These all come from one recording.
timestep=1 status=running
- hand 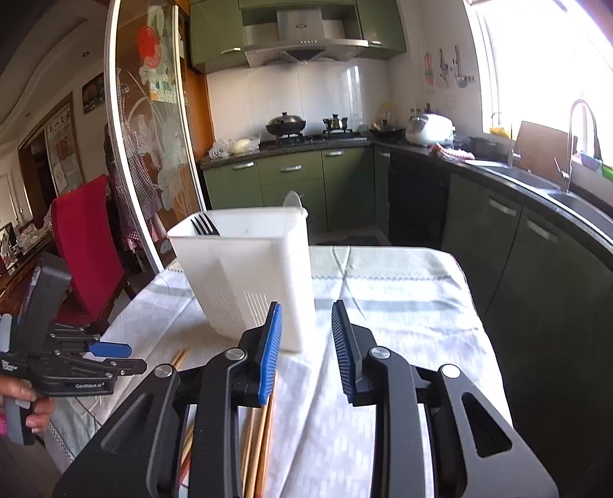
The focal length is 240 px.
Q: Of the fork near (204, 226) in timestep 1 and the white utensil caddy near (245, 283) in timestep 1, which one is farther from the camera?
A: The fork
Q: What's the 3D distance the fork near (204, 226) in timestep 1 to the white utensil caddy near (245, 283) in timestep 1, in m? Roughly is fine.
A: Roughly 0.10 metres
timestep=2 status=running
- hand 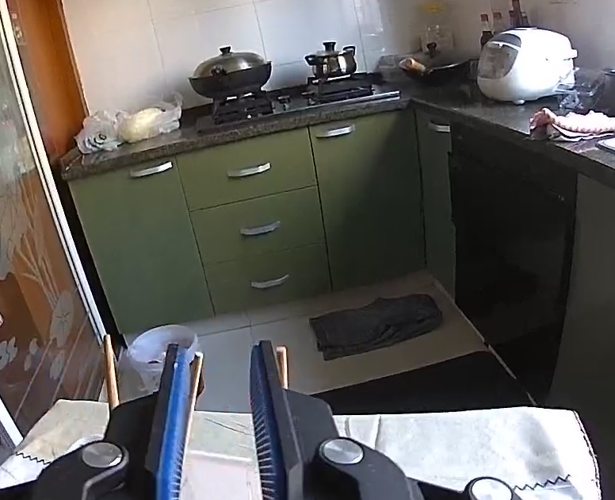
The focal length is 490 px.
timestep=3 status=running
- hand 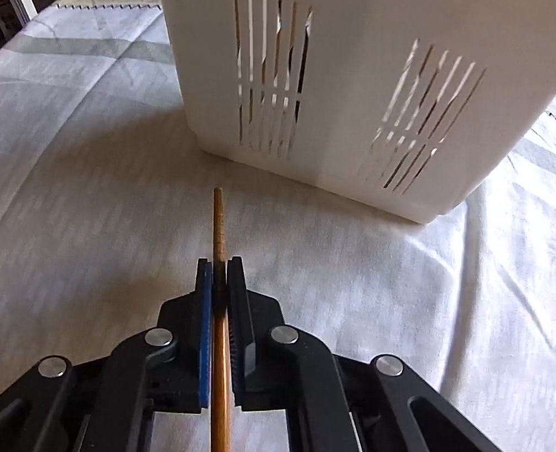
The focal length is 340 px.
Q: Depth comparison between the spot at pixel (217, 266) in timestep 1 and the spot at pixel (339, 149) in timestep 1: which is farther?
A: The spot at pixel (339, 149) in timestep 1
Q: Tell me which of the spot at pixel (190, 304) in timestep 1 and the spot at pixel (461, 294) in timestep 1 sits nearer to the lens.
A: The spot at pixel (461, 294) in timestep 1
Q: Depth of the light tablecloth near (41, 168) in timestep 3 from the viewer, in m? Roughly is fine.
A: Roughly 0.15 metres
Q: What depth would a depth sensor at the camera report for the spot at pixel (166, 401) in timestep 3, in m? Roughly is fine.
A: Roughly 0.07 metres
